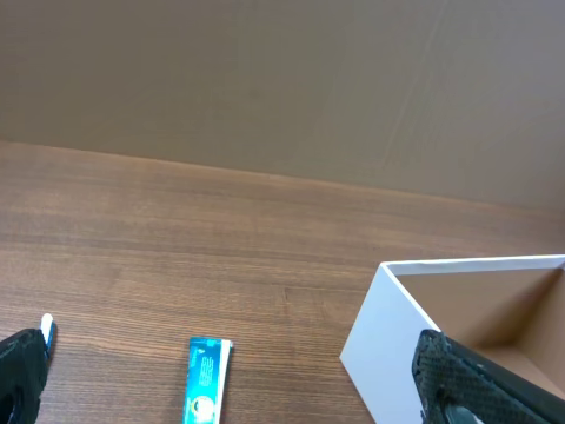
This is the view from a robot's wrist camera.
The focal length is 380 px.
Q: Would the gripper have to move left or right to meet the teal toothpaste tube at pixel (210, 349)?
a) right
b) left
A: b
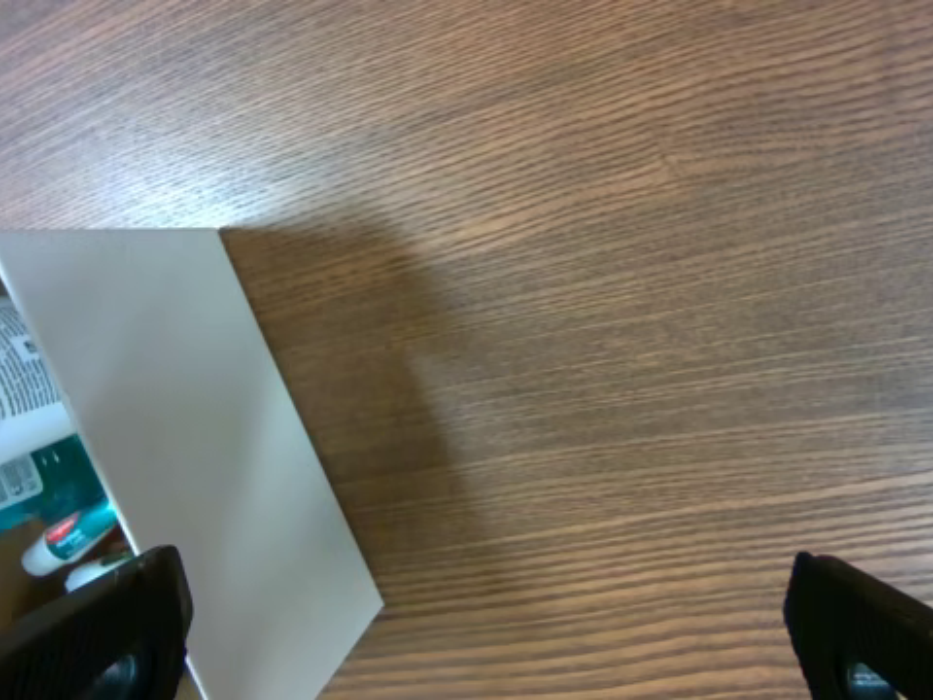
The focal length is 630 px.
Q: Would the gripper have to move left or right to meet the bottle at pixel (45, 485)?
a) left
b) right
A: a
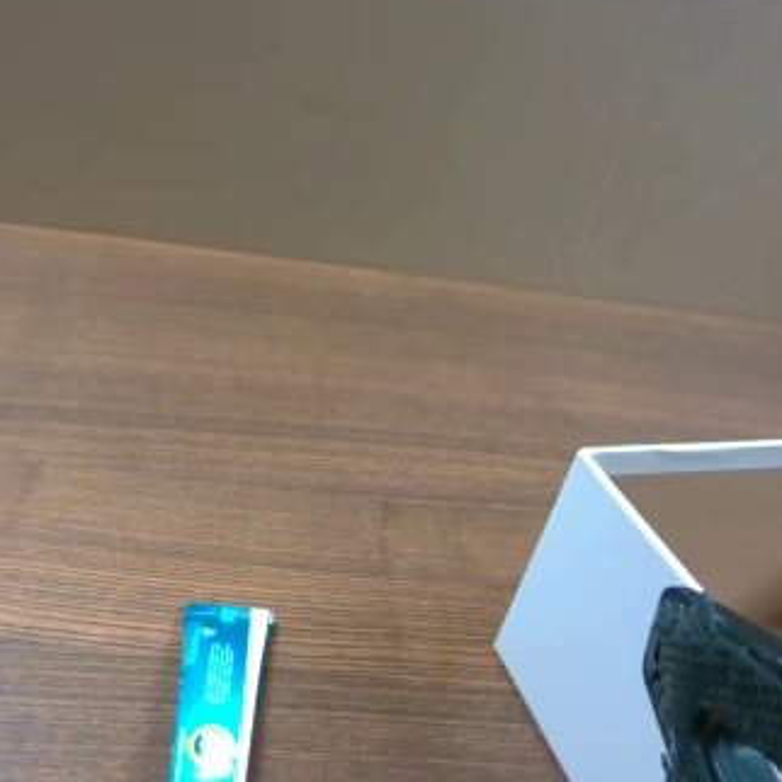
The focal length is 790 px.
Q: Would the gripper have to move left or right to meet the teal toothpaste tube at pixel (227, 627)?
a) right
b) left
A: b
